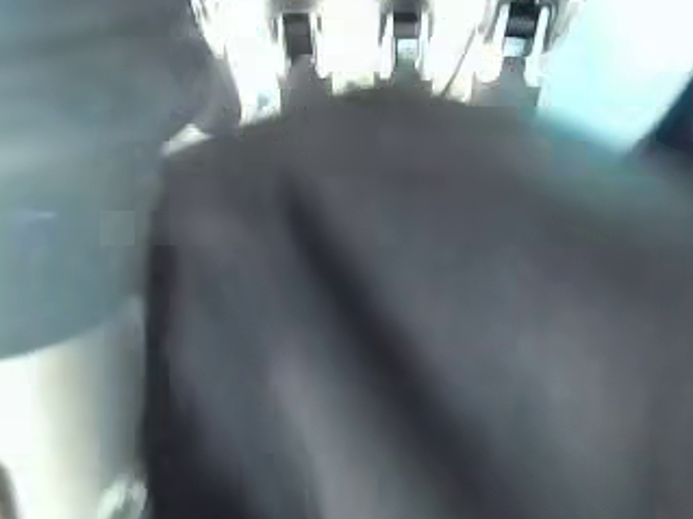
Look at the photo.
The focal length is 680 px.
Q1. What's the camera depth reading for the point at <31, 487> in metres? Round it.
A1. about 0.08 m

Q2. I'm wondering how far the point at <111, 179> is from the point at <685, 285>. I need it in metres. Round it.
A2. about 0.08 m

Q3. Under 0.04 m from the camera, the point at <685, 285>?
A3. nope

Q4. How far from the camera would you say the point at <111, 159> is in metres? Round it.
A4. about 0.07 m

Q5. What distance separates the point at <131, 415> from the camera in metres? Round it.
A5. about 0.08 m

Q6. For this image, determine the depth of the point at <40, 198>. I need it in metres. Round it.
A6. about 0.06 m

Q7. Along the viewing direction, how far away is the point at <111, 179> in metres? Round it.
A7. about 0.07 m

